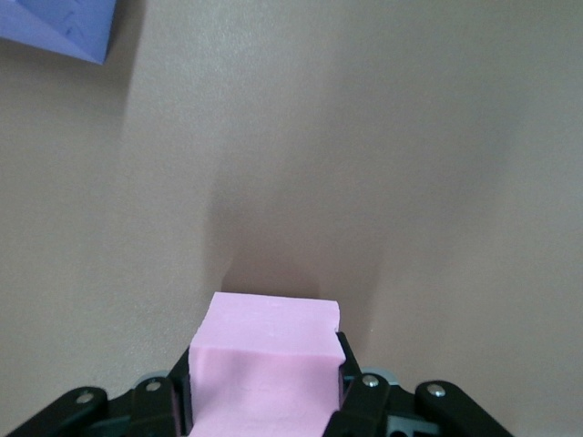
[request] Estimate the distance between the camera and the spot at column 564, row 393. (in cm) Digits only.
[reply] 20.3
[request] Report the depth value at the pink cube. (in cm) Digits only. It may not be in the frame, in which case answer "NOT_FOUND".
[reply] 12.4
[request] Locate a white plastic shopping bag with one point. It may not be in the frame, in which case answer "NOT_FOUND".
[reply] NOT_FOUND
